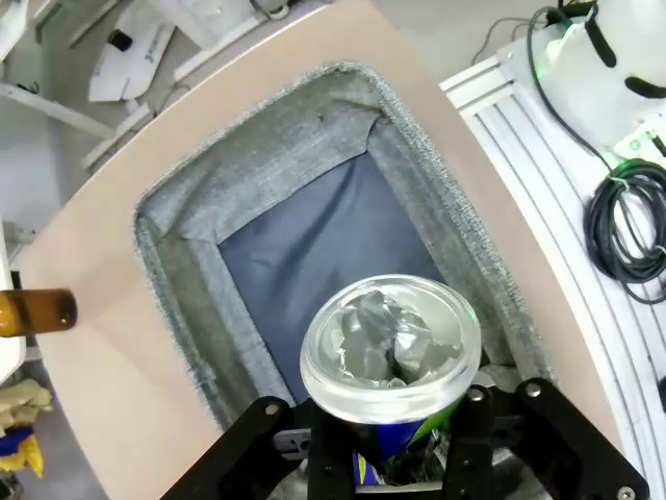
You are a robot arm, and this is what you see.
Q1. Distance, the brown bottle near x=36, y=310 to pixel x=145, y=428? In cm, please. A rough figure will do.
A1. around 19 cm

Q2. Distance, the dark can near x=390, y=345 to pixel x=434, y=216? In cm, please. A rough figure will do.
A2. around 21 cm

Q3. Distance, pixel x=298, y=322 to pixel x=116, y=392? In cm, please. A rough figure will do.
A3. around 25 cm

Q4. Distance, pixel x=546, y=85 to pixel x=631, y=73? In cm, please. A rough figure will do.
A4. around 15 cm

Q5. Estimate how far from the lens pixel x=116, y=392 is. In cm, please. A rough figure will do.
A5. around 37 cm

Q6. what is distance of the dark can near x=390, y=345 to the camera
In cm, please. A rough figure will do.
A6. around 10 cm

